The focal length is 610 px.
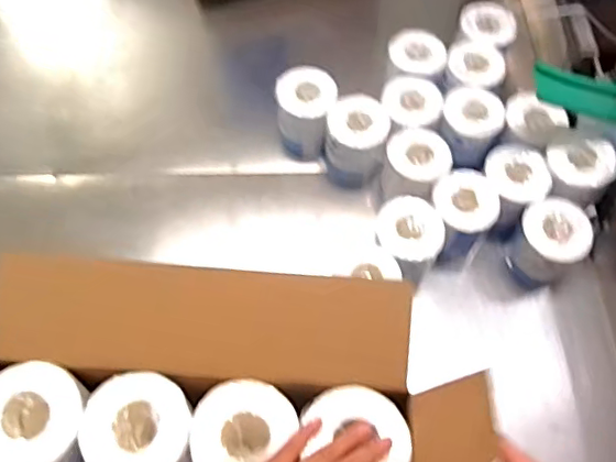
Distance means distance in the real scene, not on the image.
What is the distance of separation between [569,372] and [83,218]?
833 mm

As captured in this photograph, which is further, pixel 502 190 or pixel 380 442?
pixel 502 190

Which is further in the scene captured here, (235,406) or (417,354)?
(417,354)

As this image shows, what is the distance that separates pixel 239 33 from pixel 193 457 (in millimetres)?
991

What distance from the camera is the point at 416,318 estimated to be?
3.286 feet

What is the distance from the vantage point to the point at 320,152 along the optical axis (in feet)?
3.57

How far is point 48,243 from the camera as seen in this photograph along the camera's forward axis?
1.08 m

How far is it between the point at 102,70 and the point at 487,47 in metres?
0.75

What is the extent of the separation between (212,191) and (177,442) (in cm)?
55.9

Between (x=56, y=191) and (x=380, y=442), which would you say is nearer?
(x=380, y=442)

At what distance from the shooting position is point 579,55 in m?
1.05

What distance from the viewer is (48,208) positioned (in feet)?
3.58

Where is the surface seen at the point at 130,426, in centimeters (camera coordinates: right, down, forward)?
(-16.3, 17.9, 56.4)

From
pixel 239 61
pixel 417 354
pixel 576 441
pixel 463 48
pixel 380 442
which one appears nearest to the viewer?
pixel 380 442

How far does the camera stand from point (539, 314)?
0.97 m

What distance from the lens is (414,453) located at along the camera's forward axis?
1.799ft

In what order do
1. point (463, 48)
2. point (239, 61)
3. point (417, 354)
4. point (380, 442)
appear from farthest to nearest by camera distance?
point (239, 61) → point (463, 48) → point (417, 354) → point (380, 442)

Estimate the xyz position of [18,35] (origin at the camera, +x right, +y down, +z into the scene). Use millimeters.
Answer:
(-613, -413, 1301)

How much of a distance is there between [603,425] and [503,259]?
28.9 centimetres

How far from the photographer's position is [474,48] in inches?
42.72

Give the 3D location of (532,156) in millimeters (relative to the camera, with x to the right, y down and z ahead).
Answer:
(353, -117, 966)

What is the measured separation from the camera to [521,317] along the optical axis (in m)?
0.98

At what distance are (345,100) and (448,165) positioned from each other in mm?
201
